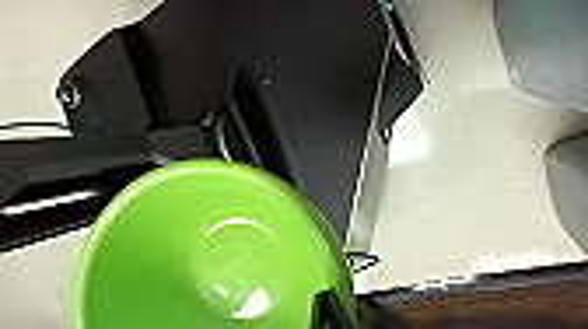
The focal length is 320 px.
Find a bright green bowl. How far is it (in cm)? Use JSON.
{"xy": [211, 257], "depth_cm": 18.0}
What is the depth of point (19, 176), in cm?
23.6
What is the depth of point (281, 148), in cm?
45.3
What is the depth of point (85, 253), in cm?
15.4
